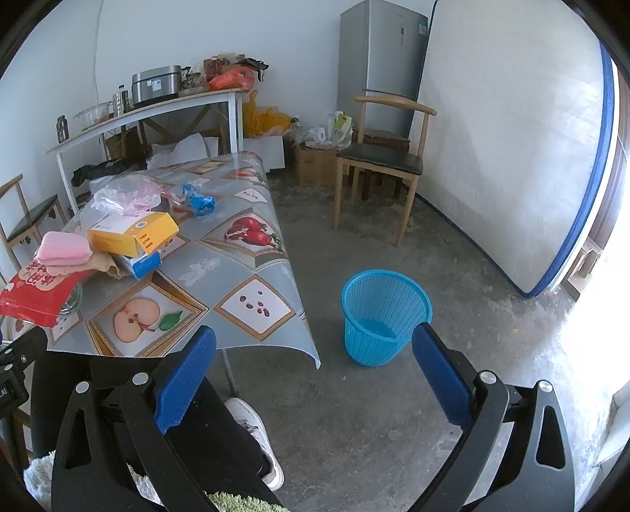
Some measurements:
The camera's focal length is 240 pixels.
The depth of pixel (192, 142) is 1366 millimeters.
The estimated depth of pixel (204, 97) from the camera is 821 millimeters.
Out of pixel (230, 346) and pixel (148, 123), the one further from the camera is pixel (148, 123).
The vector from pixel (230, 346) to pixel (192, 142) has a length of 1639 millimeters.
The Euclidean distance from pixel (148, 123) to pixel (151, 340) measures 2133 millimeters.
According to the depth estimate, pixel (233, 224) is 367 millimeters from the camera.
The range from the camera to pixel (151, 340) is 202 millimeters.
